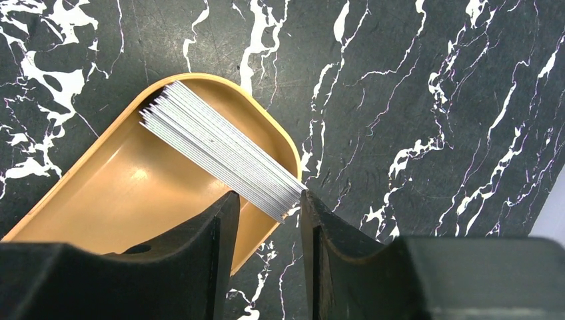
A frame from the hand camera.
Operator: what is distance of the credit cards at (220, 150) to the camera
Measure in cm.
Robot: 13.2 centimetres
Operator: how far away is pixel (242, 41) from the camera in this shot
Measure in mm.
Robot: 180 millimetres
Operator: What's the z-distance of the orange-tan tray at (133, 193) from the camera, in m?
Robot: 0.175 metres
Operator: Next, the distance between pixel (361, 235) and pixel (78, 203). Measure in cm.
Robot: 16.2 centimetres
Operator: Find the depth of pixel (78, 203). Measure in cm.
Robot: 16.5 centimetres
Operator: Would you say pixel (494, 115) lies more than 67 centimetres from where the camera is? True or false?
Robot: false
